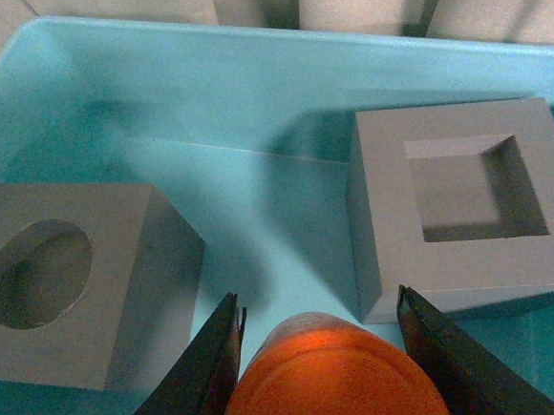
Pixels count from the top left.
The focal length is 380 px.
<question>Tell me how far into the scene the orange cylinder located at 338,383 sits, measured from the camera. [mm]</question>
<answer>Close to 67 mm.</answer>
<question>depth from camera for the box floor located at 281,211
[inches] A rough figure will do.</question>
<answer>10 in, roughly.</answer>
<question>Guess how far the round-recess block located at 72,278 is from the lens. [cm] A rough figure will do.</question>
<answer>Around 17 cm.</answer>
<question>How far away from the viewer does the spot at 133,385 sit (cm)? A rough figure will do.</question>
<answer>Roughly 16 cm.</answer>
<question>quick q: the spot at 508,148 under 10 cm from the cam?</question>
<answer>No</answer>
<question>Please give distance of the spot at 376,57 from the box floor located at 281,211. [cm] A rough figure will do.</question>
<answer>Estimated: 12 cm.</answer>
